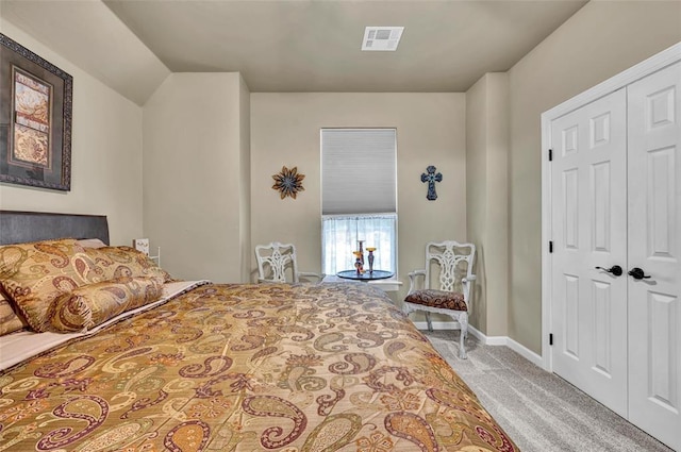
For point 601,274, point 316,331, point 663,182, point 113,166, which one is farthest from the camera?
point 113,166

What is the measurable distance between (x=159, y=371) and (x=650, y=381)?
8.76ft

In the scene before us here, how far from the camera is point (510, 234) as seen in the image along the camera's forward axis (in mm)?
3385

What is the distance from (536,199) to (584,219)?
58 cm

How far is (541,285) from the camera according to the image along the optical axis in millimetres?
2885

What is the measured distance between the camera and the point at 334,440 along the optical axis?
65cm

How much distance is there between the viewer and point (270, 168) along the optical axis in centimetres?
386

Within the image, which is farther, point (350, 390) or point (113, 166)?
point (113, 166)

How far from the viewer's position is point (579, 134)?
8.01ft

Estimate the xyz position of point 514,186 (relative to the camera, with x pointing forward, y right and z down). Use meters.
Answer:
(3.27, 1.82, -0.41)

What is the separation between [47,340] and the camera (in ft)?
3.91

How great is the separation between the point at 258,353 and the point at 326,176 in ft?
9.95

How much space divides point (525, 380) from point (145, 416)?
2.87m

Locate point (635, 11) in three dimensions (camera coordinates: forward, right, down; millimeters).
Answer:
(1967, 1856, -1351)

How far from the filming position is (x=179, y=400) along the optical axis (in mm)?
801

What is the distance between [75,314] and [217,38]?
8.03 feet

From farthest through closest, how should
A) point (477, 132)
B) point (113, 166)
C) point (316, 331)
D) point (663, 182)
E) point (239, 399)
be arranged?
point (477, 132) > point (113, 166) > point (663, 182) > point (316, 331) > point (239, 399)

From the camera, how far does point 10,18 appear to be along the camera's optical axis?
1938mm

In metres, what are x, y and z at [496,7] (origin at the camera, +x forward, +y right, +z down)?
(2.36, 1.17, -1.64)

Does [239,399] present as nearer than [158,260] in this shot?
Yes

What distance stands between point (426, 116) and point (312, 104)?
1.43 meters

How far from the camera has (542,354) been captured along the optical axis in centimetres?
282

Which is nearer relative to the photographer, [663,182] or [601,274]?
[663,182]
